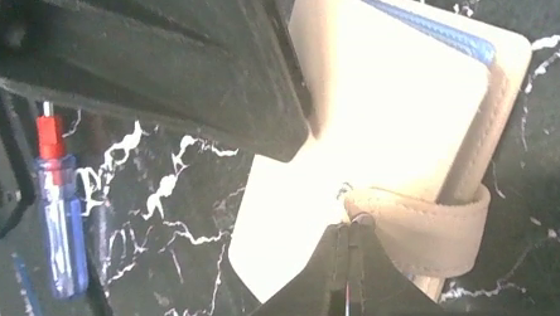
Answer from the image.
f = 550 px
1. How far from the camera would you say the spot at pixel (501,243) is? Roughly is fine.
15 centimeters
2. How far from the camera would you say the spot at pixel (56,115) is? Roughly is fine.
31 centimeters
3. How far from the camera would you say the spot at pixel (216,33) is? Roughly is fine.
13 centimeters
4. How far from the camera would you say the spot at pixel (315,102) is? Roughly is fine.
16 centimeters
